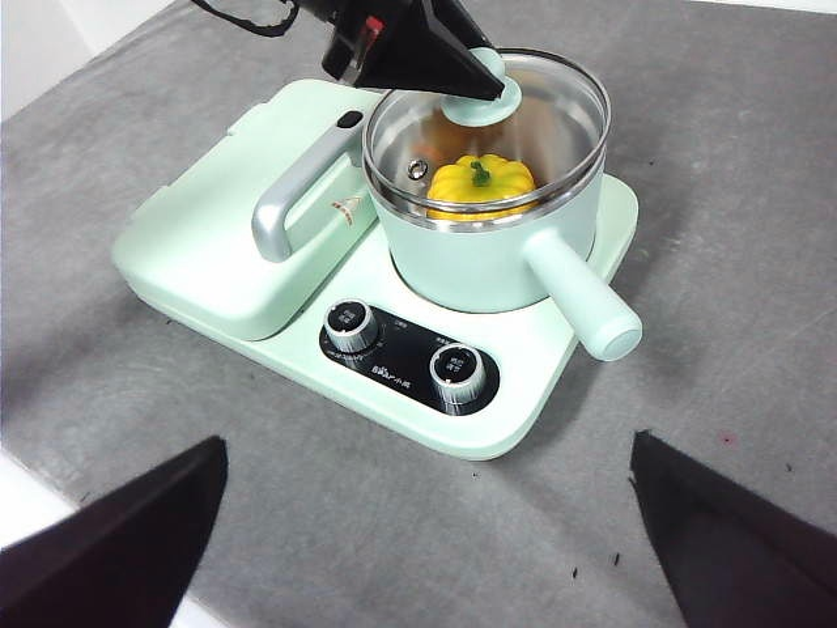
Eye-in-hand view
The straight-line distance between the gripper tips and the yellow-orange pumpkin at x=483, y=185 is 30 cm.
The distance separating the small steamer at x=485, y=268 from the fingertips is 25 cm.
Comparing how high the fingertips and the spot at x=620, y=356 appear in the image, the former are lower.
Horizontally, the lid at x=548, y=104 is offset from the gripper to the right.
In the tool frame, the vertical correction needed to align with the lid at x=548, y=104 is 6 cm up.
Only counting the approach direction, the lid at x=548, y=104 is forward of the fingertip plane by 30 cm.
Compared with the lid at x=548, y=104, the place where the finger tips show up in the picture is lower.
